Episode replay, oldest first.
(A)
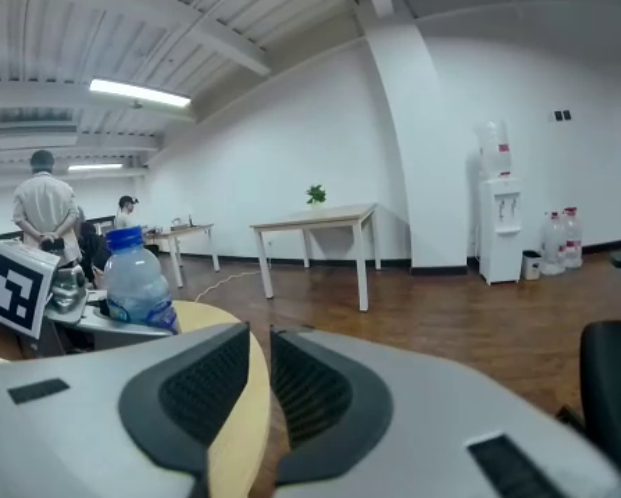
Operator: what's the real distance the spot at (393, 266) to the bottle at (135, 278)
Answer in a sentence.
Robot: The spot at (393, 266) and the bottle at (135, 278) sit about 2.54 m from each other.
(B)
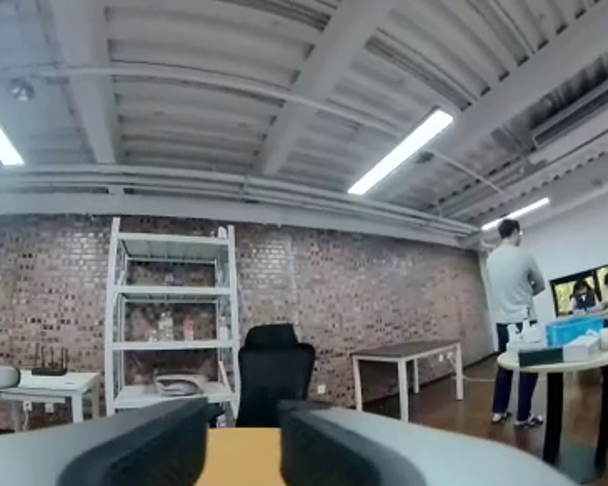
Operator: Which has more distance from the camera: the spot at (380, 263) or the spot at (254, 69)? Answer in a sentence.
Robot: Of the spot at (254, 69) and the spot at (380, 263), the camera is farther from the spot at (380, 263).
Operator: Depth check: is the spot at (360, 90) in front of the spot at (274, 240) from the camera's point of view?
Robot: yes
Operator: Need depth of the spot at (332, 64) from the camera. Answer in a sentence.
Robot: Along the camera's viewing axis, the spot at (332, 64) is 1.54 m out.
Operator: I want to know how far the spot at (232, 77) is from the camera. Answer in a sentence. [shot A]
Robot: The estimated depth of the spot at (232, 77) from the camera is 2.30 m.
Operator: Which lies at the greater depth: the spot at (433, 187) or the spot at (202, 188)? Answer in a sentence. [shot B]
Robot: Given the spot at (433, 187) and the spot at (202, 188), the farther one from the lens is the spot at (433, 187).
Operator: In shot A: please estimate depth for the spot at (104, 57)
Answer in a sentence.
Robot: The z-distance from the camera to the spot at (104, 57) is 1.00 m.
